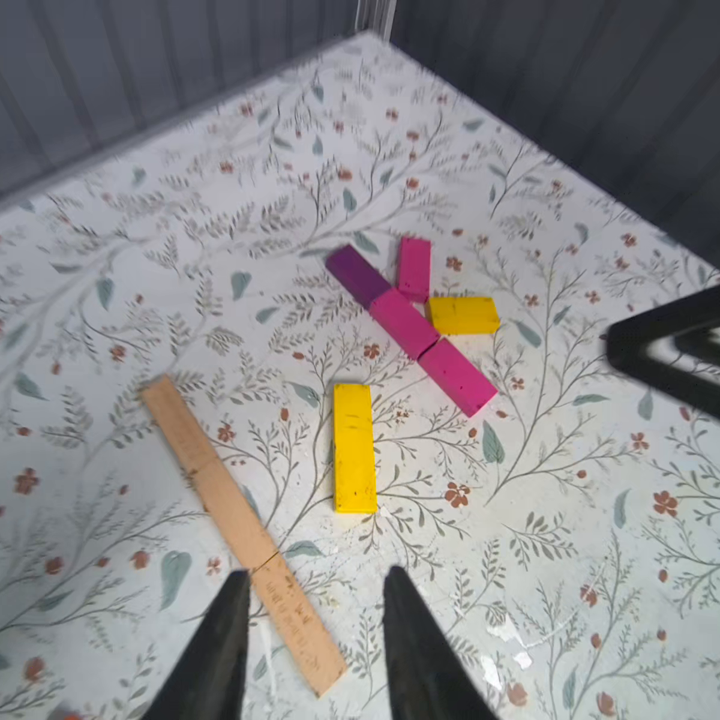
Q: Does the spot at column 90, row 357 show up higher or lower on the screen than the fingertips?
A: Higher.
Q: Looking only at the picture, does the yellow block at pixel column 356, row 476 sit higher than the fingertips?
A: Yes.
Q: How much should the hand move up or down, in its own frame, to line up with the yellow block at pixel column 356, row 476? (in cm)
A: Down: 11.3 centimeters.
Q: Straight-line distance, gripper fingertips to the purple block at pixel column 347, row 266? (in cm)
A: 30.2 centimeters.
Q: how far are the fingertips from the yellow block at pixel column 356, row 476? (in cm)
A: 19.8 centimeters.
